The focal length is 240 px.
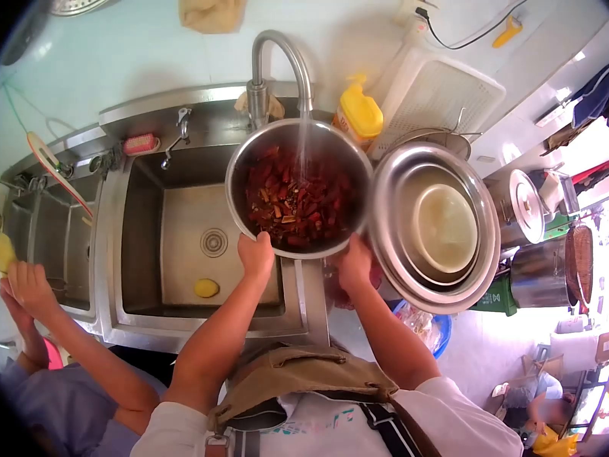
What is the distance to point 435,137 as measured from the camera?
2.002 feet

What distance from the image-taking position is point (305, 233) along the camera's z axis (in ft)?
1.862

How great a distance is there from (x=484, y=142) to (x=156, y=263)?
198.8 centimetres

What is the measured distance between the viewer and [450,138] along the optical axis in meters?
0.616

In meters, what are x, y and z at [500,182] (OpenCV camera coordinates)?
(1.180, -0.275, 1.028)

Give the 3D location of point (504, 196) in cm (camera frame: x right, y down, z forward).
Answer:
(113.2, -17.5, 96.7)

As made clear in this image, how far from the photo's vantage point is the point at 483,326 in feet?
4.926

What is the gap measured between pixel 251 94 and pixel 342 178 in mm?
314

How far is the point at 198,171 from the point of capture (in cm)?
102.4

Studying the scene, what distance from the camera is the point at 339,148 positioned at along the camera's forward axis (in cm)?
56.4

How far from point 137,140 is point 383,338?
84.5 centimetres

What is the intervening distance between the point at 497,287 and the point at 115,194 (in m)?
2.122

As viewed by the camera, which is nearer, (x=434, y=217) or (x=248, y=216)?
(x=248, y=216)

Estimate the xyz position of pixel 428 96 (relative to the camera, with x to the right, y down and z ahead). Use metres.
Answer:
(0.403, -0.435, 0.603)

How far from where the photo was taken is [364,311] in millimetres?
430

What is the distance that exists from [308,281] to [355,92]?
1.652ft

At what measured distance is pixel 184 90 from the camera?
0.491 metres

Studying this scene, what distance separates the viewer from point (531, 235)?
0.885 m

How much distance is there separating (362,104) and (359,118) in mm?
36
